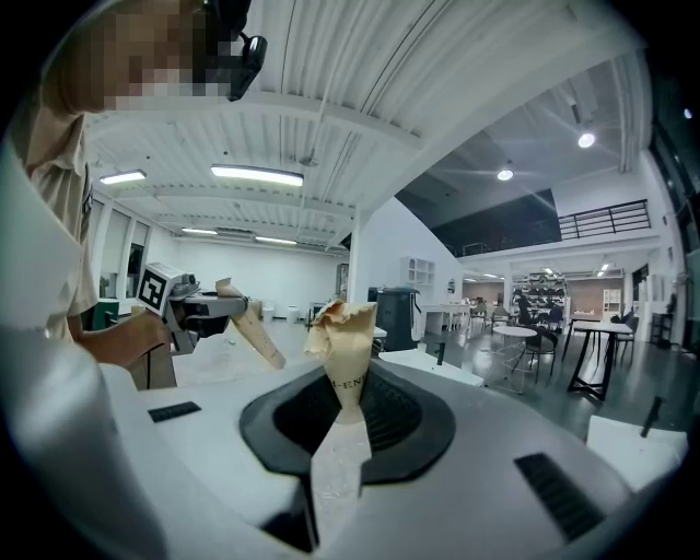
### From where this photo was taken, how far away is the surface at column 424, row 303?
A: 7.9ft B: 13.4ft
B

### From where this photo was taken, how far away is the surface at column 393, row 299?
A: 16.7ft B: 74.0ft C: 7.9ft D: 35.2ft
C

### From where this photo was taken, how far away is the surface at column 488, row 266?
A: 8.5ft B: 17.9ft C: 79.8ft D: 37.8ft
B

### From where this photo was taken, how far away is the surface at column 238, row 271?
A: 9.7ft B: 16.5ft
B

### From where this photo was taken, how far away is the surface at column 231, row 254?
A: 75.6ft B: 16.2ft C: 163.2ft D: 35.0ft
B

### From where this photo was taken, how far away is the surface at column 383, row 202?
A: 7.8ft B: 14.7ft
A

